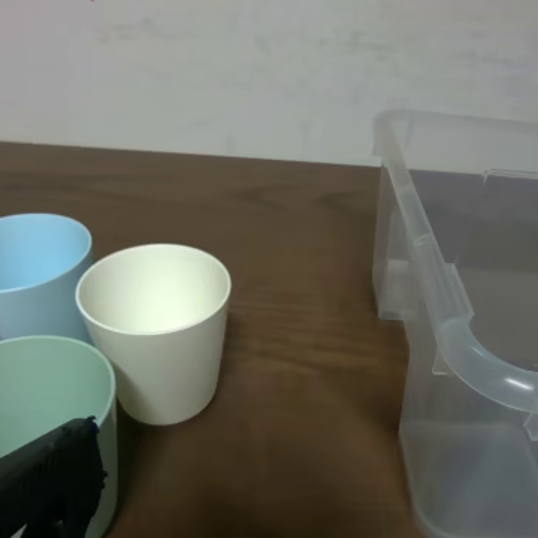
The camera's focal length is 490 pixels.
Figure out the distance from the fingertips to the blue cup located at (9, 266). 11 inches.
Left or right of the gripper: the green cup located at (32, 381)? Left.
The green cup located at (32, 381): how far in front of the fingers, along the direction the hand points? 4 inches.
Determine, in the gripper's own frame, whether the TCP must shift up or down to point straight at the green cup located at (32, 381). Down.
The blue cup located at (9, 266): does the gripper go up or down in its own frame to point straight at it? Down.
